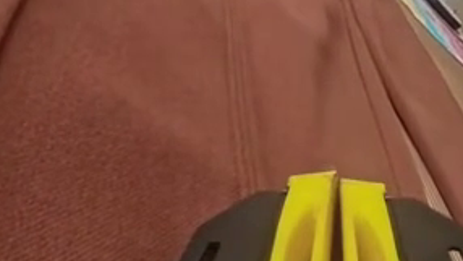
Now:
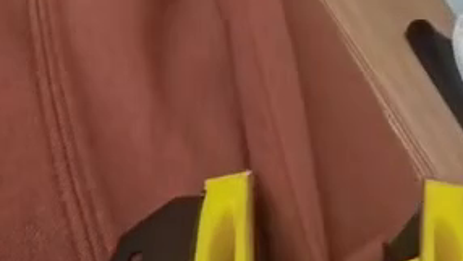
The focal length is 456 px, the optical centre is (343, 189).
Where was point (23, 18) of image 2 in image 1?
[223, 49]
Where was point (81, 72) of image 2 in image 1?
[263, 104]
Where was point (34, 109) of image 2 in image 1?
[227, 114]
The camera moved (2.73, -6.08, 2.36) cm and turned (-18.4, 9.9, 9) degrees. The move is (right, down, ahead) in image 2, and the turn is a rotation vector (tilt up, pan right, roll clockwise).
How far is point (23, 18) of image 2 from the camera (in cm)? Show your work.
Same point in image 1: (223, 49)
Lens distortion: too large to triangulate
Estimated depth ≈ 18.7 cm
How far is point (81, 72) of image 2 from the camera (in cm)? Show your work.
Same point in image 1: (263, 104)
Lens distortion: too large to triangulate
Estimated depth ≈ 20.6 cm
